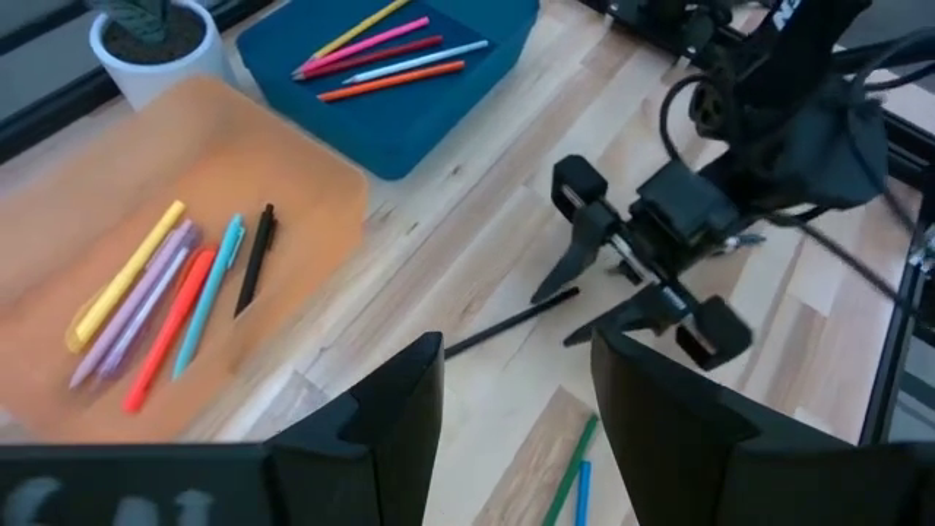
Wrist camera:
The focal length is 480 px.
- Assuming grippers parked at each side edge of the image and the closer one picks things up, will the right gripper pick up the blue pen seen at 231,240?
(1) yes (2) no
- 2
- If grasping right here misses the blue pen seen at 231,240, should the retry be further to the right or left in the camera view?
(1) right (2) left
- 2
- Which answer, right or left, is the mistaken side of the gripper where the black pen seen at 268,219 sits in the camera view?
(1) right (2) left
- 1
- Turning the photo upside down by flipping it top to bottom, on which side would the black pen seen at 268,219 appear, right or left?
(1) left (2) right
- 1
- If a crop mistakenly cut the orange tray seen at 202,151 out of the photo, which half was kept, left or right?
(1) right (2) left
- 1
